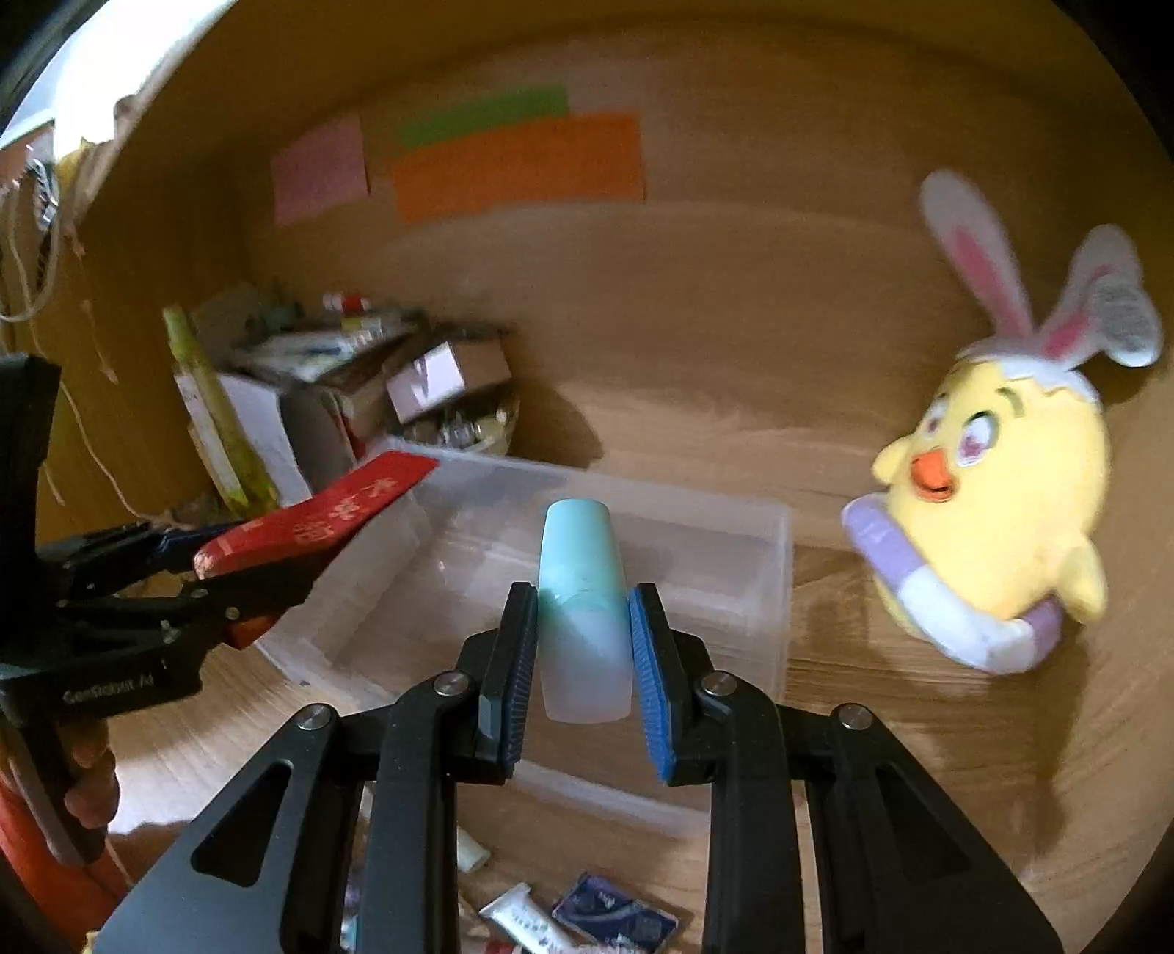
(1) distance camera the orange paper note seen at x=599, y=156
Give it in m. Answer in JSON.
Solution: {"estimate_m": 0.241}
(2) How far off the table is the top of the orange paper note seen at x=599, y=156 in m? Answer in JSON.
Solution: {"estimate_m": 0.265}
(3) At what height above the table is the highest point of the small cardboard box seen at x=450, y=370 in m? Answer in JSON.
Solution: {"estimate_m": 0.118}
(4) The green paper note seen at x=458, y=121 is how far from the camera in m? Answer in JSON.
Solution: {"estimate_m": 0.246}
